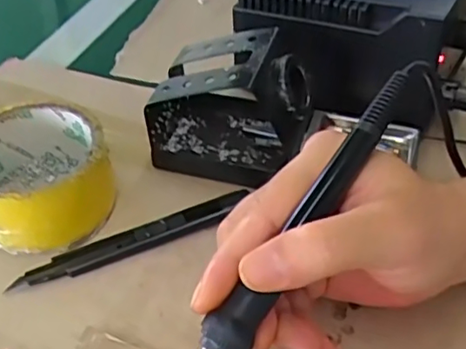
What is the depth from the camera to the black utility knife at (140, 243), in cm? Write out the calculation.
Opposite edges: (5, 288), (237, 203)
True size across the view ≈ 14.2 cm
Apparent size = √((237 − 5)² + (288 − 203)²) = 247 px
Focal length ≈ 590 px
Depth = focal length × true size / apparent size = 590 × 14.2 / 247 = 33.9 cm
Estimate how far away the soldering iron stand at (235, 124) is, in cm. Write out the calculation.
Opposite edges: (144, 109), (312, 109)
True size across the view ≈ 10.6 cm
Apparent size = 312 − 144 = 168 px
Depth = focal length × true size / apparent size = 590 × 10.6 / 168 = 37.2 cm
